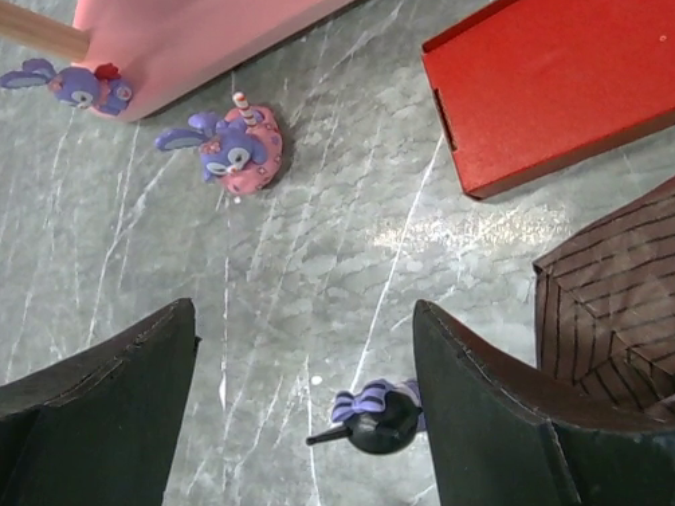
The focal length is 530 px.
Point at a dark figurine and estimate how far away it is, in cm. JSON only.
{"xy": [381, 419], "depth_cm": 24.5}
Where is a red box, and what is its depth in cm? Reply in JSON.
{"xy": [616, 46], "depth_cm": 21.9}
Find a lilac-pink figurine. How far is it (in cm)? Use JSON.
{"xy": [83, 89], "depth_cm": 39.8}
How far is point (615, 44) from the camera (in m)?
0.220
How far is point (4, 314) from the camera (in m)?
0.615
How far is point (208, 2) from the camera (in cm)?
37.9
